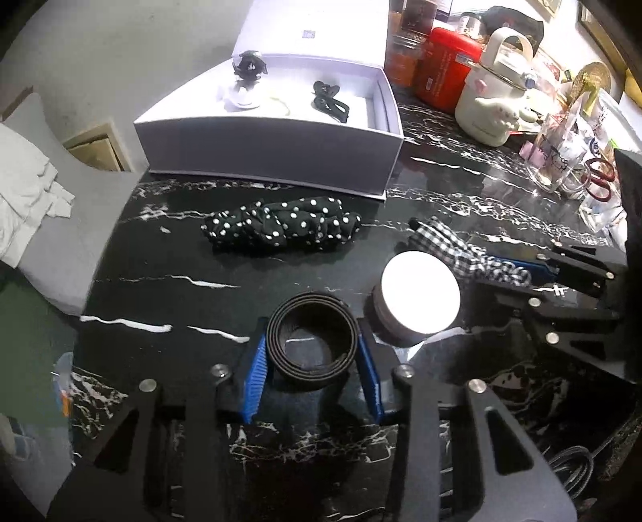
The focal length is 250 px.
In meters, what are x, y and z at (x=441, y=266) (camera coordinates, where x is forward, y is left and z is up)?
(0.134, -0.078, -0.005)

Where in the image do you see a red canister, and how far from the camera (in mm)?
[445,69], 267 mm

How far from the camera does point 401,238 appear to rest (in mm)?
171

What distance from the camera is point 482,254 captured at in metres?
0.14

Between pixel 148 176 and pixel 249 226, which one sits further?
pixel 148 176

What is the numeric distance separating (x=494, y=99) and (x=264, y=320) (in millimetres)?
361

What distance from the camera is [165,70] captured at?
0.41 meters

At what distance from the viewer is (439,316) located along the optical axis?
117mm

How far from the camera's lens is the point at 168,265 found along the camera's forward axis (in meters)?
0.15

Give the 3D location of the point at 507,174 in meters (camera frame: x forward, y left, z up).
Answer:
(0.249, -0.271, 0.115)

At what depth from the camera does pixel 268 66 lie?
278 mm

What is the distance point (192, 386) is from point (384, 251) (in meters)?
0.14

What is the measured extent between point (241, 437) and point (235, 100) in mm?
324

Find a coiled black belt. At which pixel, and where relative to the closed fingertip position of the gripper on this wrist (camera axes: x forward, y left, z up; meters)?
[312, 341], offset (-0.001, 0.000, -0.011)

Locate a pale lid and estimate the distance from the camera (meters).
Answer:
[419,297], 0.123 meters

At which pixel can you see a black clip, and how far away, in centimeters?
[250,67], 21.7 centimeters

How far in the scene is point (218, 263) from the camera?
15.2cm

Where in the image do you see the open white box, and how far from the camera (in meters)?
(272, 148), 0.166 meters

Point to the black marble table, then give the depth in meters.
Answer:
[168,257], 0.151 meters

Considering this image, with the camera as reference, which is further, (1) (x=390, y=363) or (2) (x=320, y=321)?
(2) (x=320, y=321)

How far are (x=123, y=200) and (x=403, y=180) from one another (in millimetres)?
716

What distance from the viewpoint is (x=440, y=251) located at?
0.14 meters

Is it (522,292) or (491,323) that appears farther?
(491,323)
